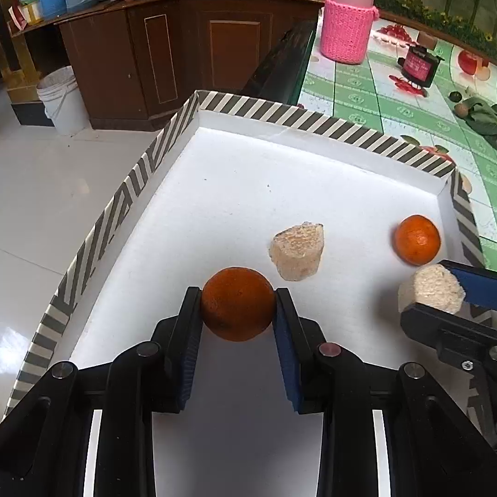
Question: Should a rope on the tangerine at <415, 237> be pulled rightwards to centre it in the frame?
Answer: No.

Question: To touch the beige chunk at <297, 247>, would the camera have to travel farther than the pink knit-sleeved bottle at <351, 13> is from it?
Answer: No.

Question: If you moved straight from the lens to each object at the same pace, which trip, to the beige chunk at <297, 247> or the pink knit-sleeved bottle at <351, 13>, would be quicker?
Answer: The beige chunk.

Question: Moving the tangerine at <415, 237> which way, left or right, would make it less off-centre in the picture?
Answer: Left.

